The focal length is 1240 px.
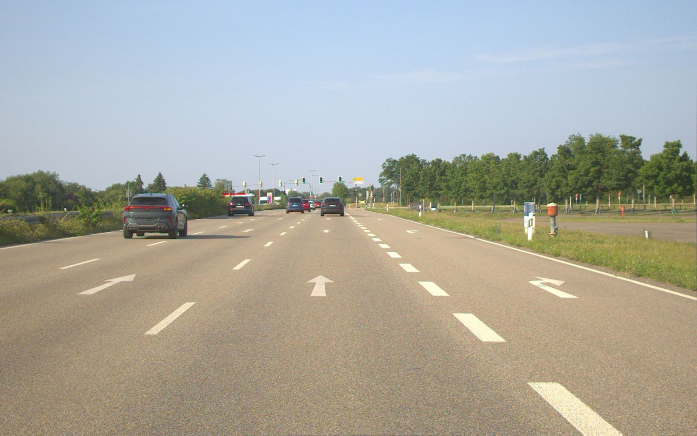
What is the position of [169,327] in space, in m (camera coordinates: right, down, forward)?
(-2.01, 1.29, 14.14)

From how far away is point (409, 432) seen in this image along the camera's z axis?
800cm

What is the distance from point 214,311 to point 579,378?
22.4 ft

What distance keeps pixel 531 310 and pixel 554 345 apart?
391 cm

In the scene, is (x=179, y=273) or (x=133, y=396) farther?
(x=179, y=273)

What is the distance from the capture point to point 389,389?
383 inches

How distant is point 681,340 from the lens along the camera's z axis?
13.3 meters

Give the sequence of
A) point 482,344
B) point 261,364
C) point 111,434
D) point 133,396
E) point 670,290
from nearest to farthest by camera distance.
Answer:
point 111,434
point 133,396
point 261,364
point 482,344
point 670,290

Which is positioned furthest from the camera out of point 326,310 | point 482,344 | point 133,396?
point 326,310

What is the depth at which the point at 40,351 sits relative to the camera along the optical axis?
39.3ft

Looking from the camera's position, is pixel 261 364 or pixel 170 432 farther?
pixel 261 364

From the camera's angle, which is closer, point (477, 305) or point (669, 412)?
point (669, 412)

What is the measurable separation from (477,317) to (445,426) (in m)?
7.43

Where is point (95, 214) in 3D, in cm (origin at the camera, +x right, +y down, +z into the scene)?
(-1048, 2, 5200)

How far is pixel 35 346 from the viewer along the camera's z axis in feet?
40.9

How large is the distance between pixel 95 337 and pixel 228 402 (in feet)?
14.6

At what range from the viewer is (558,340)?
43.2 feet

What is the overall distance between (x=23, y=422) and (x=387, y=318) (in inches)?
301

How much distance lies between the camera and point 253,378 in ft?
34.0

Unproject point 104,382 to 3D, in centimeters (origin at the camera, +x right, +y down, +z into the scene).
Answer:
(-197, 136, 1012)

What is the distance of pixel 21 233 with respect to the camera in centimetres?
3865

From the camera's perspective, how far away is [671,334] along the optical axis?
13905 millimetres

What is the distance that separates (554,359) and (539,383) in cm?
153
